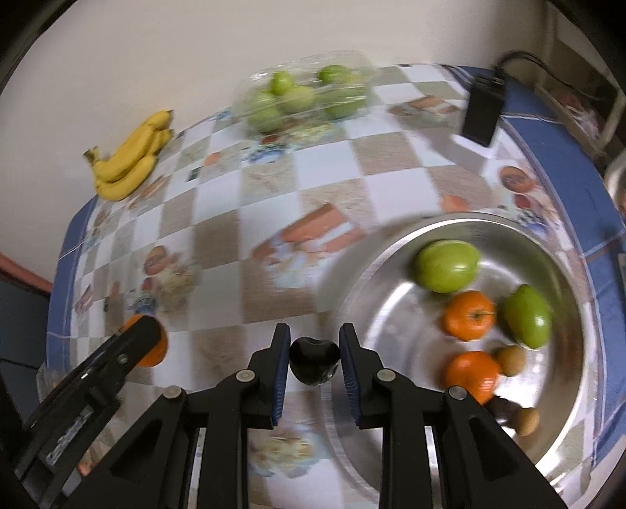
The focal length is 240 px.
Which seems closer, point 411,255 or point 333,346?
point 333,346

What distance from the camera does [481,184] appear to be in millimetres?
187

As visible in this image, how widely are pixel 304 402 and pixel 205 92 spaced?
0.473 metres

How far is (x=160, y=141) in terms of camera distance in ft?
1.097

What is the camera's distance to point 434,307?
16.5cm

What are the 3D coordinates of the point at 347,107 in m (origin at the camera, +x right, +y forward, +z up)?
(0.042, 0.236, 0.191)

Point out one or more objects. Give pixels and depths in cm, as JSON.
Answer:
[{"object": "dark fruit", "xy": [314, 360], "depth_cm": 10.9}, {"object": "metal tray", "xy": [391, 255], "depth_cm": 15.8}]

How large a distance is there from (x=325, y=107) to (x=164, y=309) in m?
0.294

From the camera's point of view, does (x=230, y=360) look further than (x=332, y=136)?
No

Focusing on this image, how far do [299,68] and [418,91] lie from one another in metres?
0.177

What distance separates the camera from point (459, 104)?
22.6 centimetres

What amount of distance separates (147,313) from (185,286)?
0.071 meters

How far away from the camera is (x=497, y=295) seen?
0.501ft

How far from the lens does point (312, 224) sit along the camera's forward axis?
0.704 feet

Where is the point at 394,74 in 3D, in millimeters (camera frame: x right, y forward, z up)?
(133, 273, 313)

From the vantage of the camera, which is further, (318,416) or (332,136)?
(332,136)

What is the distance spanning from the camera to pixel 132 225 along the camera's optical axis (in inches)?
11.72

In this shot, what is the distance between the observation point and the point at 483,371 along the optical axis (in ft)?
0.369
